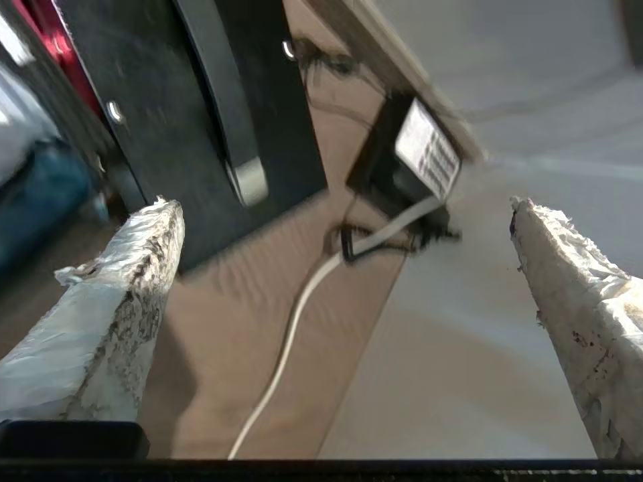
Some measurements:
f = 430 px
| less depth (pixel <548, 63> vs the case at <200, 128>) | the case at <200, 128> |
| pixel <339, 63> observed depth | 580 millimeters |
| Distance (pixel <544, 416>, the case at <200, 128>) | 540 millimeters |
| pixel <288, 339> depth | 638 millimeters |
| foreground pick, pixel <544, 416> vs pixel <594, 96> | pixel <594, 96> |
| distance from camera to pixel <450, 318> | 687 millimeters |
